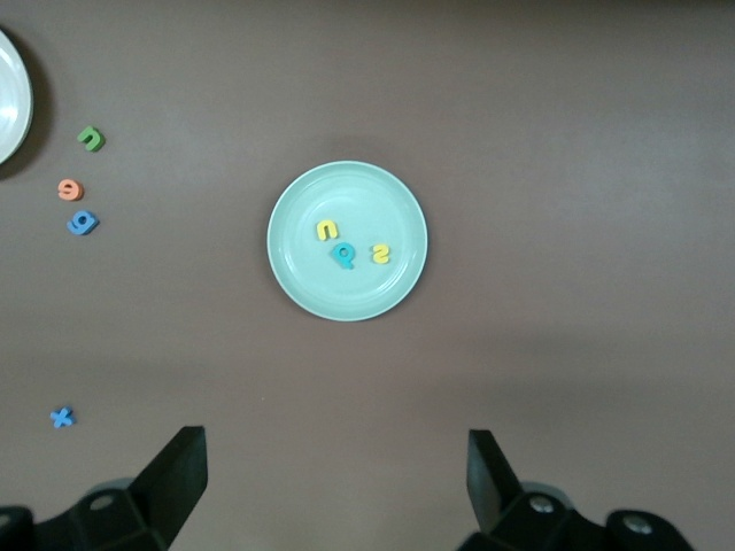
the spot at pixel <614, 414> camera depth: 60.8 centimeters
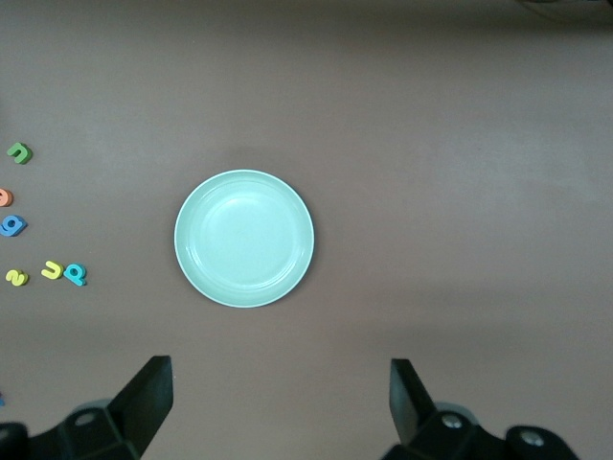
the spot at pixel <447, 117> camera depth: 55.6 centimeters
